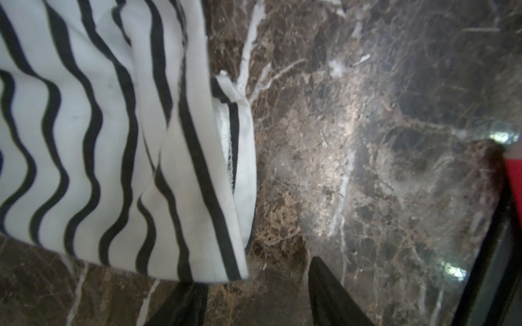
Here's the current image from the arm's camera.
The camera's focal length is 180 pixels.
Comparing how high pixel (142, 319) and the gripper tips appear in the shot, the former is lower.
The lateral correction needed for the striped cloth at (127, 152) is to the left.
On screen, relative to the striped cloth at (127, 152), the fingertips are lower.
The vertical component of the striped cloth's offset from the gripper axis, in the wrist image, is 0.048 meters up.
